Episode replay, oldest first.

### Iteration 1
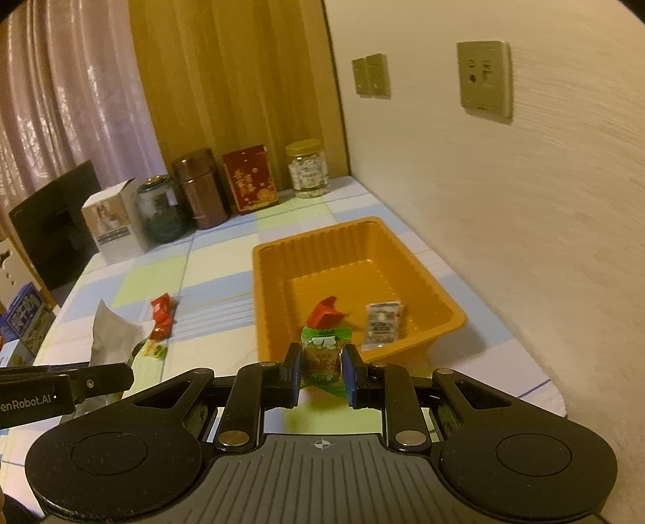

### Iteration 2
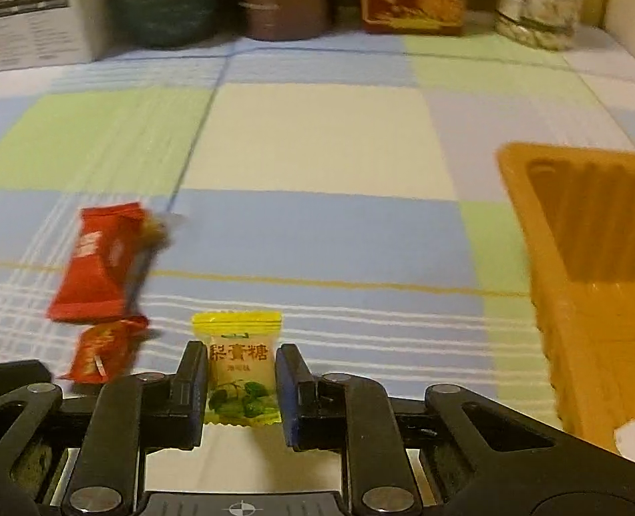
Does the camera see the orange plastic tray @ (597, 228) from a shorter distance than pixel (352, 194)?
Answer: yes
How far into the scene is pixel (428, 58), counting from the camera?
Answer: 43.5 cm
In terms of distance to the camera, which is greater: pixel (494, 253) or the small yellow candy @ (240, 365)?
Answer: pixel (494, 253)
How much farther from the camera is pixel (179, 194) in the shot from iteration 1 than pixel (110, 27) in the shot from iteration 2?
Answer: 23.1 cm
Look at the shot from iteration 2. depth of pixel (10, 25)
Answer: 41.4 cm
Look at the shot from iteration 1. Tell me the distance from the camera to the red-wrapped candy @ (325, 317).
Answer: 36.5 cm
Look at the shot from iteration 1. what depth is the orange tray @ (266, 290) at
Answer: 40.6 cm
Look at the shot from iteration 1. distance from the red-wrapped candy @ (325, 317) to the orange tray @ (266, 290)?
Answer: 9.4 cm
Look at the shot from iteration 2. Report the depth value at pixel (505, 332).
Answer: 22.3 cm
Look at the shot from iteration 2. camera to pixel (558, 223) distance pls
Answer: 22.0 cm
